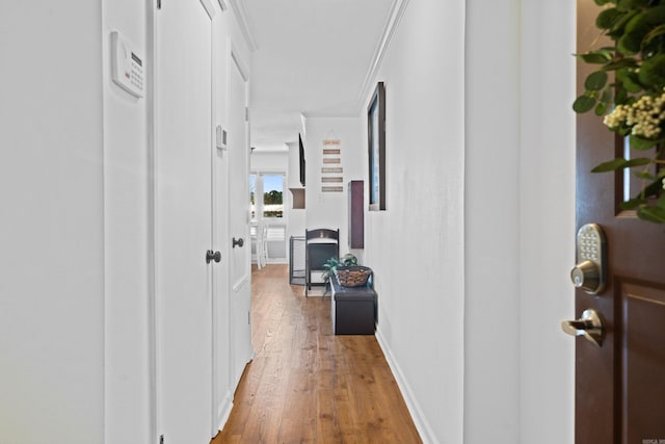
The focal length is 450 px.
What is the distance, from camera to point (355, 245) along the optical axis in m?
5.84

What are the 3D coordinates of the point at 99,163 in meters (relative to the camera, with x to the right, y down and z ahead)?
(-0.52, -0.13, 1.01)

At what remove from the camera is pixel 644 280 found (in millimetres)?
855

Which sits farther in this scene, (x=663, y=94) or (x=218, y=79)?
(x=218, y=79)

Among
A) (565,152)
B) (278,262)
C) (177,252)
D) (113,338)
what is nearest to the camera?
(113,338)

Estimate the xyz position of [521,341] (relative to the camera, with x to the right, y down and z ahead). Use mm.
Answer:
(672, 426, 1603)

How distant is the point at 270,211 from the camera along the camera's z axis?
10500 mm

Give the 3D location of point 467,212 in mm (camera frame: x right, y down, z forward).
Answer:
(494, -34, 1651)

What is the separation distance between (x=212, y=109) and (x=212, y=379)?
135 cm

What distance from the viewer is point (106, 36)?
41.4 inches

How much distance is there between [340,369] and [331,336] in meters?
0.92

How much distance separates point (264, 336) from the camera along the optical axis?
14.0 ft

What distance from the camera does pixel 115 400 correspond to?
1.12m

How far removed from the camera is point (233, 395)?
109 inches

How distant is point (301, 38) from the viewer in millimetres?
3572

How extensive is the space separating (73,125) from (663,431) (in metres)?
1.26

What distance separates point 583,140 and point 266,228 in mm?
9545

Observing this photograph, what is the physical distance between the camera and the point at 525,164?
5.21 feet

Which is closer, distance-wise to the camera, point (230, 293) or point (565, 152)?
point (565, 152)

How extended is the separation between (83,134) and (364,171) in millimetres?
4610

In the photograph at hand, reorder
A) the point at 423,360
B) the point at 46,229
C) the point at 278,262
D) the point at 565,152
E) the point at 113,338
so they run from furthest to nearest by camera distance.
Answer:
the point at 278,262 → the point at 423,360 → the point at 565,152 → the point at 113,338 → the point at 46,229

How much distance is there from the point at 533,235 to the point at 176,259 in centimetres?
127

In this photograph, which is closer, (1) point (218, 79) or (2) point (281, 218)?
(1) point (218, 79)
